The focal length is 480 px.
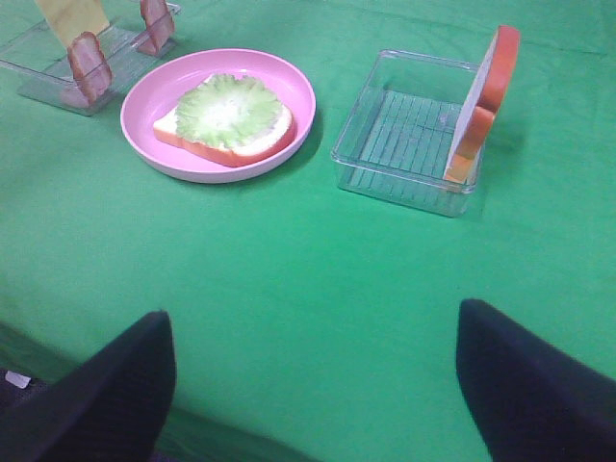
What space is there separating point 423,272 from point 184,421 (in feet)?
0.73

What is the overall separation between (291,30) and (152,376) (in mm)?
631

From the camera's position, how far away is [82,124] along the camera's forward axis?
537 mm

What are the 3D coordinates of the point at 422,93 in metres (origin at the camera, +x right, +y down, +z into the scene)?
(0.136, -0.143, 0.573)

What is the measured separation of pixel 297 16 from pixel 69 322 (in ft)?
1.66

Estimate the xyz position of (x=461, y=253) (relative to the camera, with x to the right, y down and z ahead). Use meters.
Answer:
(0.135, 0.035, 0.425)

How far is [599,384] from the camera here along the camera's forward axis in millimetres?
79

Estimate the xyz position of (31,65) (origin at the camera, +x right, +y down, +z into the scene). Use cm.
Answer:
(-34.0, -18.2, 59.8)

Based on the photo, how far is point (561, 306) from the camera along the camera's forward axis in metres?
0.39

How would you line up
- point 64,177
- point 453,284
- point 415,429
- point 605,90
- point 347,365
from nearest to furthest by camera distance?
1. point 415,429
2. point 347,365
3. point 453,284
4. point 64,177
5. point 605,90

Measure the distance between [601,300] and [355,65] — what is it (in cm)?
38.1

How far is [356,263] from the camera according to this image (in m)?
0.42

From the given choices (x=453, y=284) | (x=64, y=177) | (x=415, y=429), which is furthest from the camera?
(x=64, y=177)

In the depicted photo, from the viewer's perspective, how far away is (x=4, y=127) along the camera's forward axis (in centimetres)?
53.3

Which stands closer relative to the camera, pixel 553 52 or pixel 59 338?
pixel 59 338

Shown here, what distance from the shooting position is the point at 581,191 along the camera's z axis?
473 millimetres

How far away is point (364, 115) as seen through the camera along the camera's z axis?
0.54 m

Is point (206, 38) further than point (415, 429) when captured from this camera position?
Yes

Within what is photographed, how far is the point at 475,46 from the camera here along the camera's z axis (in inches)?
25.13

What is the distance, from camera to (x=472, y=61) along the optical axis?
0.62 metres

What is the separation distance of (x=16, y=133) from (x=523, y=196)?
1.744 feet

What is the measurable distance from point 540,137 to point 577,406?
20.13 inches

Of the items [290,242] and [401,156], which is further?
[401,156]
